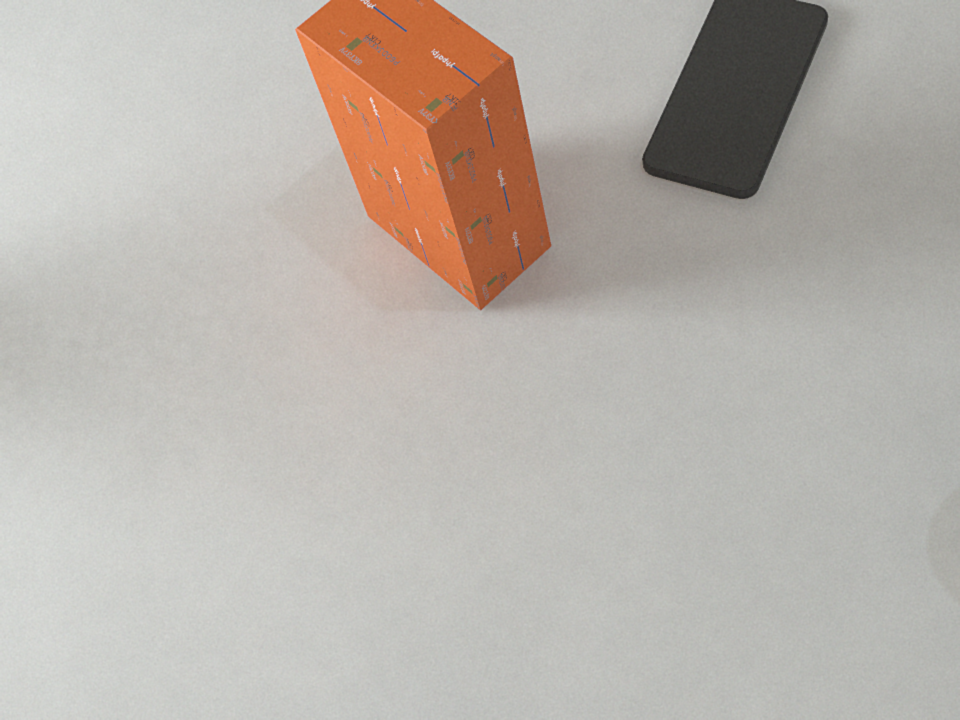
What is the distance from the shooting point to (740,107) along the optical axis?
0.948 metres

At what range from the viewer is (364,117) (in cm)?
81.9

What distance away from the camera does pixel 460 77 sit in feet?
2.522

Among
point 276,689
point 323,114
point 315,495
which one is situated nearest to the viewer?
point 276,689

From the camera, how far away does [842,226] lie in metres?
0.904

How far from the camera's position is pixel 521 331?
2.965 feet

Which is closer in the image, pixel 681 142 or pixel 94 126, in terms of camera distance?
pixel 681 142

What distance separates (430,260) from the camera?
36.24 inches

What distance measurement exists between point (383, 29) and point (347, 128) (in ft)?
0.270

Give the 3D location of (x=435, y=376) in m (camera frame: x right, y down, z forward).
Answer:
(-0.027, 0.010, 0.898)

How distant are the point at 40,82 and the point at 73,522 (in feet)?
1.144

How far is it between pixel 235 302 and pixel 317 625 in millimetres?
226

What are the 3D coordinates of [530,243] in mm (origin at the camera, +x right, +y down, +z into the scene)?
(31, -71, 907)

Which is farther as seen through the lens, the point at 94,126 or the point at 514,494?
the point at 94,126

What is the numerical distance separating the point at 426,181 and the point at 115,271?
0.866 feet

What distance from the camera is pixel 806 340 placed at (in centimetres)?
87.1

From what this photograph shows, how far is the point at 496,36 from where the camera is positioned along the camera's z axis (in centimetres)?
101.7
